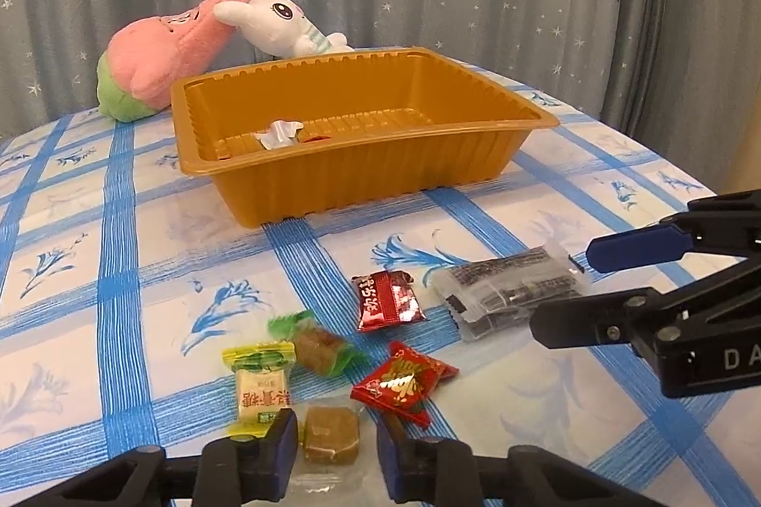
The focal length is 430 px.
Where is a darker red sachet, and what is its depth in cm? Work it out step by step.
Position in the image: (387, 303)
Opposite edges: (358, 304), (414, 293)
Apparent size = sqrt((414 - 358)**2 + (304 - 293)**2) = 57 px
Real size ~ 2.9 cm
Depth = focal length * real size / apparent size = 430 * 2.9 / 57 = 21.9 cm
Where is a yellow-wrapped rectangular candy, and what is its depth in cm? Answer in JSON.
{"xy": [261, 387], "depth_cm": 17.2}
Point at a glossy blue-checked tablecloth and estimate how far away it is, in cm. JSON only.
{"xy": [62, 297], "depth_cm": 23.6}
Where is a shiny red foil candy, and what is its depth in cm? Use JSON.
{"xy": [402, 384], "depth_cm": 17.0}
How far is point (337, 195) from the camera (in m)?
0.279
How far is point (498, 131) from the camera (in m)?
0.272
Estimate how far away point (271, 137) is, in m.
0.325
